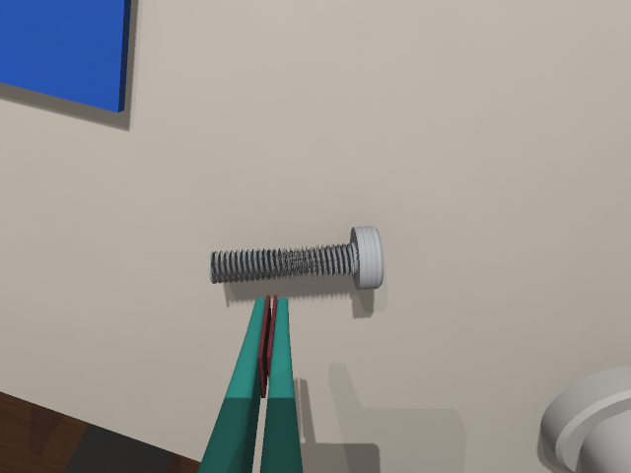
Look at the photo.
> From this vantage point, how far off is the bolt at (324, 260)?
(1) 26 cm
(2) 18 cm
2
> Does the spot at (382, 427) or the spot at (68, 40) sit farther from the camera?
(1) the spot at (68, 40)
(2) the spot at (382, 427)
2
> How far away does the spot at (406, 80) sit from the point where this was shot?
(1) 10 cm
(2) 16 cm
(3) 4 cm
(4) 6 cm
2
